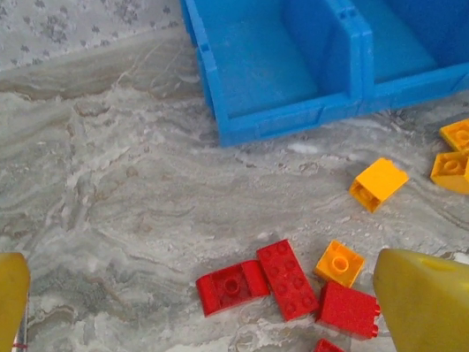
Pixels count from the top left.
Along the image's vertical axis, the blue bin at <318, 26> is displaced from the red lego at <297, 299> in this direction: up.
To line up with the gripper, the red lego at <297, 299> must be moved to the left in this image.
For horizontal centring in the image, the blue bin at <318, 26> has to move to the left.
